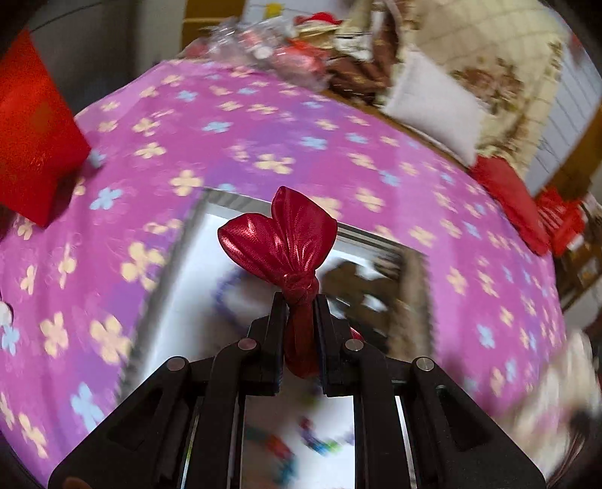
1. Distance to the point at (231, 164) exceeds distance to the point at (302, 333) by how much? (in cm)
by 16.5 cm
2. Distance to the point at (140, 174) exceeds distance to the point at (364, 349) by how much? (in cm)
by 14.9 cm
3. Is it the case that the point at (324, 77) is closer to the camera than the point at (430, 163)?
nope
